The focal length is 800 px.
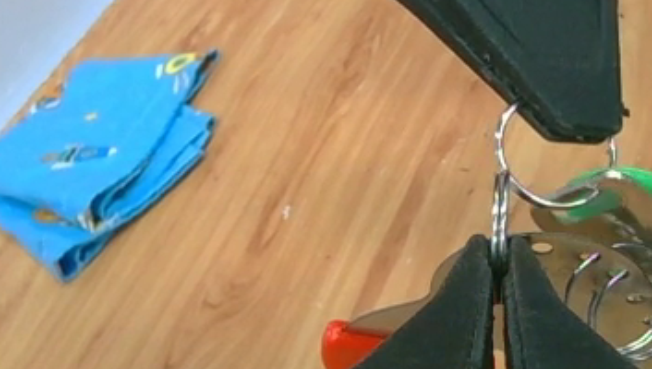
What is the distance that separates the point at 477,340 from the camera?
0.312 ft

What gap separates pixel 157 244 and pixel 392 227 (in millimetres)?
174

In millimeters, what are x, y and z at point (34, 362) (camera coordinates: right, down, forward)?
(-175, 109, 545)

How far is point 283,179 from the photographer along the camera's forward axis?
0.54 metres

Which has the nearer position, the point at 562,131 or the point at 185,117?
the point at 562,131

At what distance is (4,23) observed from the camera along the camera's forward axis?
78.7 centimetres

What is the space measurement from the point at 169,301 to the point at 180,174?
104mm

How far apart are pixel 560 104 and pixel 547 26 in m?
0.01

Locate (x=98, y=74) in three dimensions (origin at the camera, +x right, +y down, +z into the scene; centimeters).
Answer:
(-18.5, -9.3, 72.2)

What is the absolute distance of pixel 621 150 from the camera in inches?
16.45

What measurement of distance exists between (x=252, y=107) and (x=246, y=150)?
44mm

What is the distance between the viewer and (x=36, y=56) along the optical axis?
0.81 meters

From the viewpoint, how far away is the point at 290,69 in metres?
0.62

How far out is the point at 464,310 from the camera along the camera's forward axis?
0.11m

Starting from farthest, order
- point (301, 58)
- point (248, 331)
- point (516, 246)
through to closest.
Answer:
1. point (301, 58)
2. point (248, 331)
3. point (516, 246)

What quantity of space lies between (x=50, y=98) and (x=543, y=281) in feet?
2.16

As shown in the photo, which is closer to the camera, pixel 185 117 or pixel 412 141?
pixel 412 141

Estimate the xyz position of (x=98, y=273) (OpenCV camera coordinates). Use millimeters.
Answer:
(-144, 58, 570)

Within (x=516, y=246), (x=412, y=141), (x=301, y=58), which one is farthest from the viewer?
(x=301, y=58)

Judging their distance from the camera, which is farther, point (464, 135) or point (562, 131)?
point (464, 135)

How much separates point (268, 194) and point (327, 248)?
7.4 centimetres

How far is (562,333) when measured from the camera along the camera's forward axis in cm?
9.5

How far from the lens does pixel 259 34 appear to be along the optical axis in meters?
0.67
